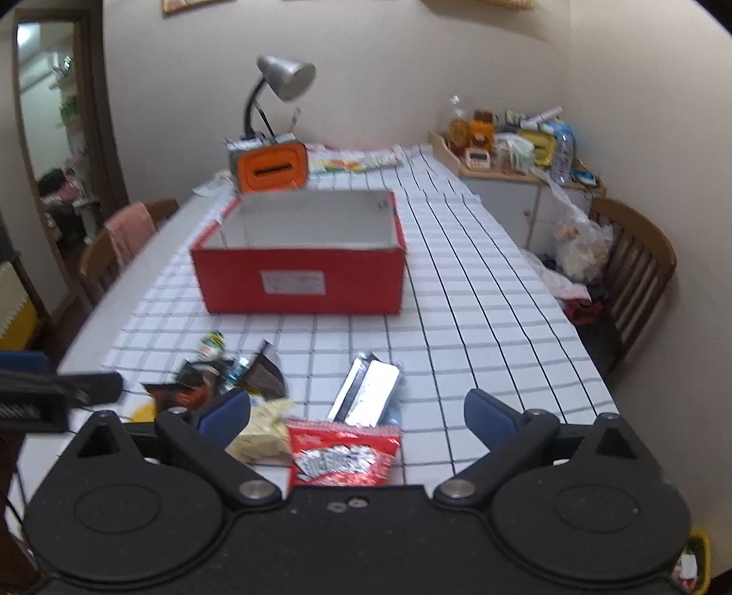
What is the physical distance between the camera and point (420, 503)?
54 mm

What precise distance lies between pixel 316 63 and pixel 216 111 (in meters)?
0.40

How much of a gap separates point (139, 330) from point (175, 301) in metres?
0.08

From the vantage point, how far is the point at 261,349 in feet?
1.13

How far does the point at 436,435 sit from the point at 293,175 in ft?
2.39

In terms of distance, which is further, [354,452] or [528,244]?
[528,244]

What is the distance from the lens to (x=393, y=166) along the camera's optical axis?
0.99 metres

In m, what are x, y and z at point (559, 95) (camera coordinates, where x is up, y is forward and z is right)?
(0.884, 1.005, 0.814)

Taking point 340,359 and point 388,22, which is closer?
point 340,359

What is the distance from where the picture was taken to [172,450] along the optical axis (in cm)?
7.2

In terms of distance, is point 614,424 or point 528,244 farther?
point 528,244

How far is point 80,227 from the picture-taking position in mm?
2505

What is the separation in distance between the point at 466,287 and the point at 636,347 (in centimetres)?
82.4

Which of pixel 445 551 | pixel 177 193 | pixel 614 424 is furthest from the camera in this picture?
pixel 177 193

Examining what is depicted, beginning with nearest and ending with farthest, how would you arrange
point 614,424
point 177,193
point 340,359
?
1. point 614,424
2. point 340,359
3. point 177,193

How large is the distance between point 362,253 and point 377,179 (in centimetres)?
62.8

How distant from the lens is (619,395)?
91.2 cm

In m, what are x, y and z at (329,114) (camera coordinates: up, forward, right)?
(0.711, 1.081, -0.109)

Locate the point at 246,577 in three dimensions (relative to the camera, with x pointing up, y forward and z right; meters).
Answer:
(-0.038, 0.035, -0.016)

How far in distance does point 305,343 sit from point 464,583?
0.40 meters

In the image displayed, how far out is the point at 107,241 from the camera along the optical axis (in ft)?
2.29

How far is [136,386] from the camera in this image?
36.1 centimetres

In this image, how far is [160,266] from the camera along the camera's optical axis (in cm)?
58.7
